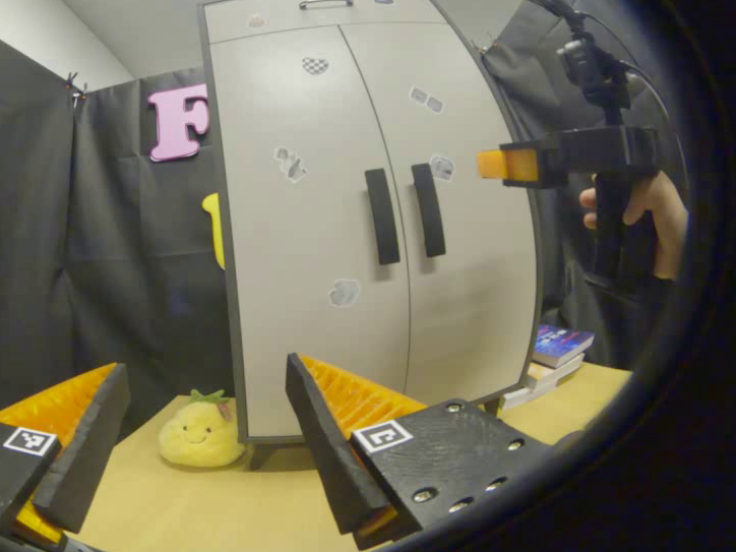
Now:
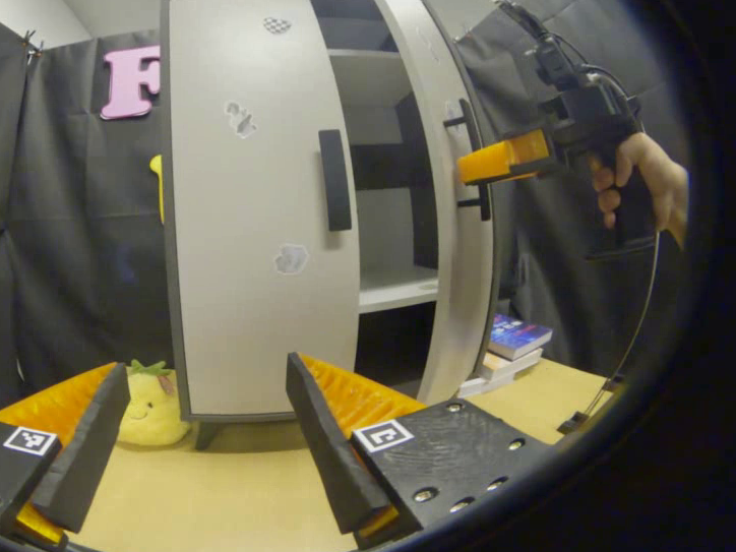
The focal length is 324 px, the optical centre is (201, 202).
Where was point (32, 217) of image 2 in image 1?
[89, 255]
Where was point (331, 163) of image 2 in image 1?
[378, 200]
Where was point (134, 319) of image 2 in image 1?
[193, 352]
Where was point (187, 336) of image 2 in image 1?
[247, 367]
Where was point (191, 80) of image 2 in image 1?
[239, 126]
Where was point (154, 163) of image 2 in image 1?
[207, 202]
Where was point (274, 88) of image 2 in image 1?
[319, 130]
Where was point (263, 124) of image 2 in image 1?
[312, 167]
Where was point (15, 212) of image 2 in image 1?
[73, 253]
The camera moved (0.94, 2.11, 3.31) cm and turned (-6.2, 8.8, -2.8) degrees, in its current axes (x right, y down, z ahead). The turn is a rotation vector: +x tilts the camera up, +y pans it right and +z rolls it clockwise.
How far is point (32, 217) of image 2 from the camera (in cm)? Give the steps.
Match in image 1: (89, 255)
Lens distortion: too large to triangulate
Depth by eye ~ 103.1 cm
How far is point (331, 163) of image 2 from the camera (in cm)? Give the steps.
Match in image 1: (378, 200)
Lens distortion: too large to triangulate
Depth by eye ~ 41.2 cm
